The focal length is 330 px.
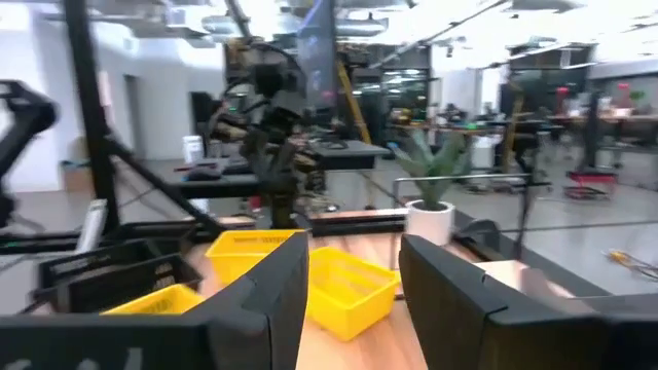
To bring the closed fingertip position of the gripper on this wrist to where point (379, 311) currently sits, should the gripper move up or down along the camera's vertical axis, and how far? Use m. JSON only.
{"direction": "down", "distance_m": 0.142}

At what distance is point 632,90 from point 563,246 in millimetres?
3151

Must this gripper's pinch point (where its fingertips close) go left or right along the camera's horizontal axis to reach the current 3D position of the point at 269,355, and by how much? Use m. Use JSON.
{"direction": "left", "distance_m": 0.021}

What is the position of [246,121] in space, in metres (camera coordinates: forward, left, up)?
(0.528, 0.129, 0.102)

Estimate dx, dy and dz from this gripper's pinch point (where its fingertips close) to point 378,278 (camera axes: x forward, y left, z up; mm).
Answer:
(354, -61, -110)

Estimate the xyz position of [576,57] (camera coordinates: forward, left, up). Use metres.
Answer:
(4.322, -3.268, 1.694)

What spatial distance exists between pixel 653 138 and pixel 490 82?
217.7 cm

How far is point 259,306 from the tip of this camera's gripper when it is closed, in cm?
5.4

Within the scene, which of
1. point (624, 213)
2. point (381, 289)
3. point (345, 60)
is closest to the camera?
point (381, 289)

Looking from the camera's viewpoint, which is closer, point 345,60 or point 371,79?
point 345,60

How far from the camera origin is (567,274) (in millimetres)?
2129

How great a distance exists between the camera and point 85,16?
59.7cm

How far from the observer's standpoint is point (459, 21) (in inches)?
173.50

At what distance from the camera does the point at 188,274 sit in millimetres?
487

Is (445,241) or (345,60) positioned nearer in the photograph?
(445,241)

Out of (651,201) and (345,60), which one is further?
(651,201)

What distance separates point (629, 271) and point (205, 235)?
2737 millimetres

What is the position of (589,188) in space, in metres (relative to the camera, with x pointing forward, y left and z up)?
(3.732, -2.972, -0.029)

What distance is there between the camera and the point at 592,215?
3339 mm

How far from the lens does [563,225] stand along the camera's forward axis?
10.015ft

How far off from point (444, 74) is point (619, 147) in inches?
99.27

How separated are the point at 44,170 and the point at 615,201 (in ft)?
21.41

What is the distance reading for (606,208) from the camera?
3.56m

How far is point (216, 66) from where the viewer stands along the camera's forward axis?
4569mm

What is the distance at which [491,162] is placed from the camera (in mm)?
4009

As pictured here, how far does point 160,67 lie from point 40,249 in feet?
14.88

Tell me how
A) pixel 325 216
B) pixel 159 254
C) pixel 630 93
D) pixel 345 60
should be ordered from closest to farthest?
pixel 159 254, pixel 325 216, pixel 345 60, pixel 630 93
